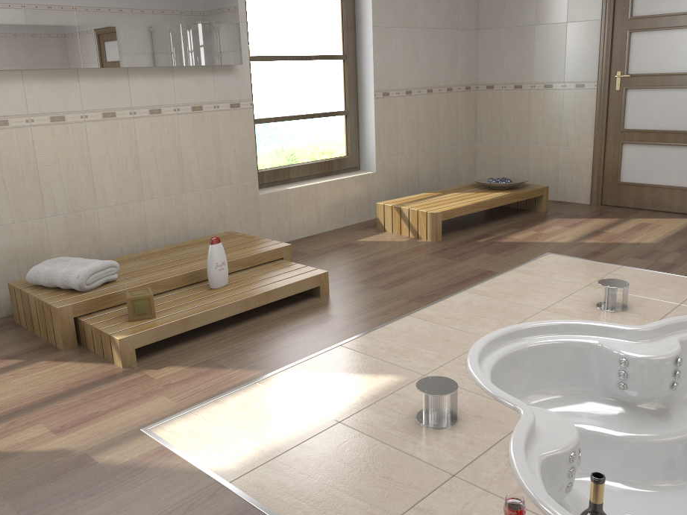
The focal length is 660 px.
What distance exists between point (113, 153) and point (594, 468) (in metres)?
3.11

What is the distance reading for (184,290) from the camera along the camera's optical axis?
3515mm

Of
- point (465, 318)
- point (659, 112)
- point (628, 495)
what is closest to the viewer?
point (628, 495)

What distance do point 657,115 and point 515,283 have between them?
2566mm

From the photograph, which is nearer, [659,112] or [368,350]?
[368,350]

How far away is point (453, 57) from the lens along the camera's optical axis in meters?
6.14

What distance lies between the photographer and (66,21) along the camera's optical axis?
3.53 metres

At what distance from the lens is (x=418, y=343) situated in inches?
120

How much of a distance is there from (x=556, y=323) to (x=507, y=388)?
15.9 inches

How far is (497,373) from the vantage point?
118 inches

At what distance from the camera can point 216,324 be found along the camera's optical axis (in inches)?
134

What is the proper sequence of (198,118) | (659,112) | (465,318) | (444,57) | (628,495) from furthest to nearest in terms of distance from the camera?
(444,57), (659,112), (198,118), (465,318), (628,495)

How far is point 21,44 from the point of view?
11.1ft

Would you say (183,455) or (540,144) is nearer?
(183,455)

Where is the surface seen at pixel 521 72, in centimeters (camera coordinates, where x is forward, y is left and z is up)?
(612, -165, 171)

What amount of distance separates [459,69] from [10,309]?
441 cm

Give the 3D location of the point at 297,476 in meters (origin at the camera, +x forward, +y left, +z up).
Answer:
(2.09, 0.15, -0.69)

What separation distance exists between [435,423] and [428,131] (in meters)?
4.11

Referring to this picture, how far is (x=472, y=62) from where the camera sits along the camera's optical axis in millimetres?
6358

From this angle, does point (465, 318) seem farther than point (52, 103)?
No

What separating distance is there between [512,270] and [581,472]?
138cm

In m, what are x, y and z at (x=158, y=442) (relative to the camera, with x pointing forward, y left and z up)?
(2.31, 0.65, -0.65)

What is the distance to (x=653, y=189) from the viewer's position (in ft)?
18.1
